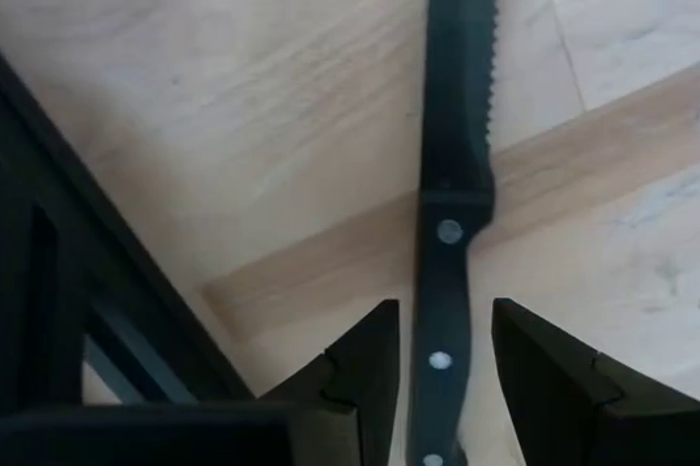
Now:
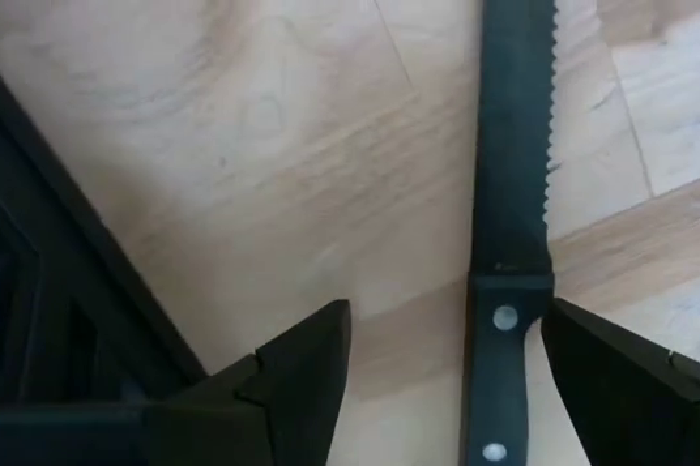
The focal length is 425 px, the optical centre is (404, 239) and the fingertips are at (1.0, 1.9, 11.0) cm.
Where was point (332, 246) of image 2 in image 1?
[281, 163]
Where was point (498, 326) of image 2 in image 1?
[443, 240]
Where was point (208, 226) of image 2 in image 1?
[164, 144]
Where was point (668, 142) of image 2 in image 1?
[599, 58]
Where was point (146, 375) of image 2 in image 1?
[128, 298]
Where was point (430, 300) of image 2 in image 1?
[378, 215]
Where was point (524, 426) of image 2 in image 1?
[465, 328]
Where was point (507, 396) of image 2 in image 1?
[452, 306]
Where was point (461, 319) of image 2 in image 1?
[407, 232]
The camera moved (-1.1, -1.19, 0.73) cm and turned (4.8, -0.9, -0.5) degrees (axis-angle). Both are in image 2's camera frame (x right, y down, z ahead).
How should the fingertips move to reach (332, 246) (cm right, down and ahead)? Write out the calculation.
In image 1: (281, 163)
Lens distortion: small
Corrected for the turn = (281, 163) rotated by (-4.8, 0.9, 0.5) degrees = (290, 199)
Disparity in y = 199 - 246 = -47 px
Pixels from centre = 199 - 239 = -40 px
Depth = (focal length * move down - pixels from centre * move ahead) / disparity = (425 * (-1.19) - (-40) * 0.73) / (-47) = (-505.75 - (-29.2)) / (-47) = -476.55 / (-47) = 10.1 cm
Right of the camera = (x - centre x) * depth / focal length = (332 - 404) * 10.1 / 425 = -1.7 cm
Down from the camera = (y - centre y) * depth / focal length = (246 - 239) * 10.1 / 425 = 0.2 cm
Offset = (right, down, depth) - fingertips = (-1.7, 0.2, 10.1) - (1.0, 1.9, 11.0) = (-2.7, -1.7, -0.9) cm
Would the fingertips close on that exact spot? no
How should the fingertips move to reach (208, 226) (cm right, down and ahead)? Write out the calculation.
In image 1: (164, 144)
Lens distortion: small
Corrected for the turn = (164, 144) rotated by (-4.8, 0.9, 0.5) degrees = (177, 179)
Disparity in y = 179 - 226 = -47 px
Pixels from centre = 179 - 239 = -60 px
Depth = (focal length * move down - pixels from centre * move ahead) / disparity = (425 * (-1.19) - (-60) * 0.73) / (-47) = (-505.75 - (-43.8)) / (-47) = -461.95 / (-47) = 9.8 cm
Right of the camera = (x - centre x) * depth / focal length = (208 - 404) * 9.8 / 425 = -4.5 cm
Down from the camera = (y - centre y) * depth / focal length = (226 - 239) * 9.8 / 425 = -0.3 cm
Offset = (right, down, depth) - fingertips = (-4.5, -0.3, 9.8) - (1.0, 1.9, 11.0) = (-5.5, -2.2, -1.2) cm
Would the fingertips close on that exact spot? no
